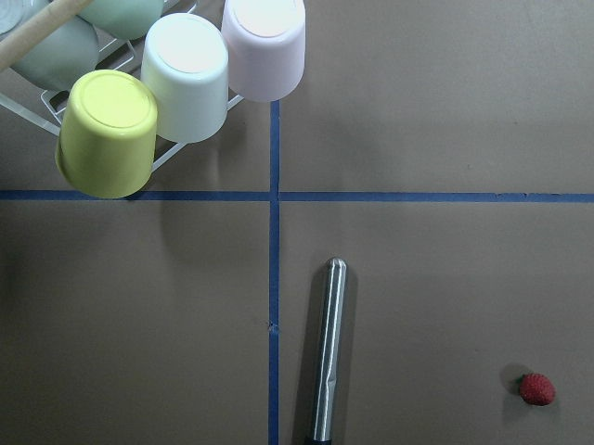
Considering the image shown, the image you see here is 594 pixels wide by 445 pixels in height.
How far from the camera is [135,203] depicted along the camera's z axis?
0.442 meters

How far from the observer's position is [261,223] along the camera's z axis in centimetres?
44.4

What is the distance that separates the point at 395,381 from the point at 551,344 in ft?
0.546

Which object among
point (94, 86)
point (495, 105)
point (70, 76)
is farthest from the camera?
point (495, 105)

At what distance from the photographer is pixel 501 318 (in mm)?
444

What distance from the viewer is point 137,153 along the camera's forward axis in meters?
0.319

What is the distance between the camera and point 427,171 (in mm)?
455

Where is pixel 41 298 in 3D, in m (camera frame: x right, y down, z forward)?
(-0.255, 0.073, 0.430)

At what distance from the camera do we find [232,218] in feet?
1.455

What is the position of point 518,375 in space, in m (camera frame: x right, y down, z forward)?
(0.225, 0.154, 0.439)

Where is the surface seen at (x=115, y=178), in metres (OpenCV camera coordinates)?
(-0.140, -0.036, 0.332)

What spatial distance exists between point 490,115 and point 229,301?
33.8 cm

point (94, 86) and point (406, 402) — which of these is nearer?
point (94, 86)

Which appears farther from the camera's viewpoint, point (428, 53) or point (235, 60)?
point (428, 53)

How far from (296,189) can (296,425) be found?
0.775 feet

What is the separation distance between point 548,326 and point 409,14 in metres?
0.363

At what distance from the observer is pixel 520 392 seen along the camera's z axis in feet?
1.422

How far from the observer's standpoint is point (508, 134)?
1.511 feet

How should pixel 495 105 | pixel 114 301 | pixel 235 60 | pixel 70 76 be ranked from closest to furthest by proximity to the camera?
pixel 235 60
pixel 70 76
pixel 114 301
pixel 495 105

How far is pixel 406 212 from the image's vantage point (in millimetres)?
450

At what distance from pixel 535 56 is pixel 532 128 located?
0.082 metres

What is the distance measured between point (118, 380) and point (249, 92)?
30.5 centimetres
